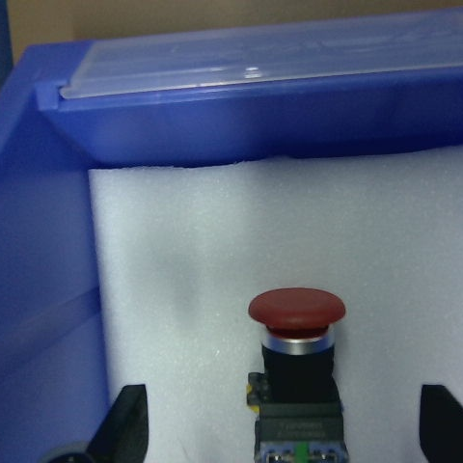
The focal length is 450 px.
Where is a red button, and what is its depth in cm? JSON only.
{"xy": [287, 309], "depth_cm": 16.9}
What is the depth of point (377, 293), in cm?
19.8
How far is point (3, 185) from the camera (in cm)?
13.8
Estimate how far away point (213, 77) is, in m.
0.158
